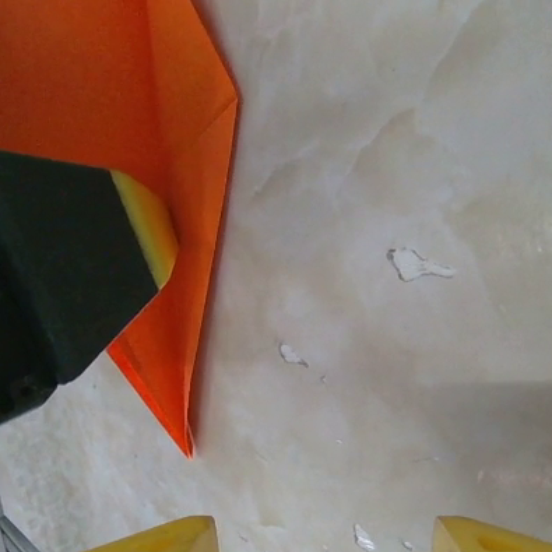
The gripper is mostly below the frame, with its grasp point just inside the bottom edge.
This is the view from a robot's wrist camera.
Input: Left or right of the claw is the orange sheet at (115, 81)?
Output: left
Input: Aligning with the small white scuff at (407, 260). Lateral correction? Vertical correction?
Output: right 1.8 cm and up 3.6 cm
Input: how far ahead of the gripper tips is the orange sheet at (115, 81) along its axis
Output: around 11.1 cm
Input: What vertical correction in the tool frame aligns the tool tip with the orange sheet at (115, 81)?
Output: up 7.0 cm
